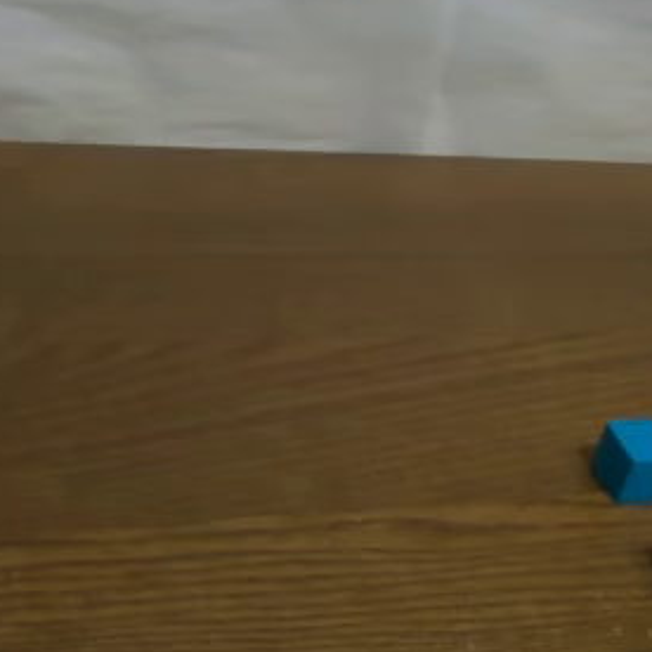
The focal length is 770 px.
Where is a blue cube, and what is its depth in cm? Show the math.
Pixel: (636, 459)
Opposite edges: (637, 419), (637, 504)
Span in the image = 504 - 419 = 85 px
Physical span: about 3.8 cm
Depth = focal length * physical span / span in the image = 770 * 3.8 / 85 = 34.4 cm
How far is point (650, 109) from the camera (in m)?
0.701
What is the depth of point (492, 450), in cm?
37.1
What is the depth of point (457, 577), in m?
0.304
